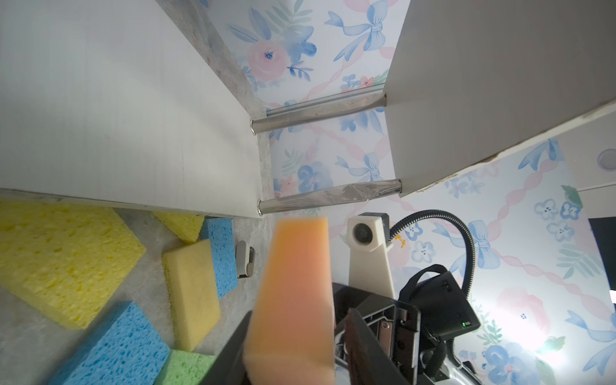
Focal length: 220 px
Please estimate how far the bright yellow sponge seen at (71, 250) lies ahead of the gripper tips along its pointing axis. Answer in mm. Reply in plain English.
Approx. 64 millimetres.
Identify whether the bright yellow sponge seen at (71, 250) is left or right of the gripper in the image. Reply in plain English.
left
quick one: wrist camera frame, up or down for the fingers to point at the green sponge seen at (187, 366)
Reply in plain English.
It has to go down to point at the green sponge seen at (187, 366).
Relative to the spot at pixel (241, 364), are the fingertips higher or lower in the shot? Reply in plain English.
In the shot, the fingertips appear higher than the spot at pixel (241, 364).
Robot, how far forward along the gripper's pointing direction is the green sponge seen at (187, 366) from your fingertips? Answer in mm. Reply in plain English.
Estimated 77 millimetres.
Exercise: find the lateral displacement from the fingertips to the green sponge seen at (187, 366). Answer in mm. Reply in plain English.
For the green sponge seen at (187, 366): 135 millimetres to the left.
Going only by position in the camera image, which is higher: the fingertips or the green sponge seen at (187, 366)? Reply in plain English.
The fingertips are higher in the camera image.
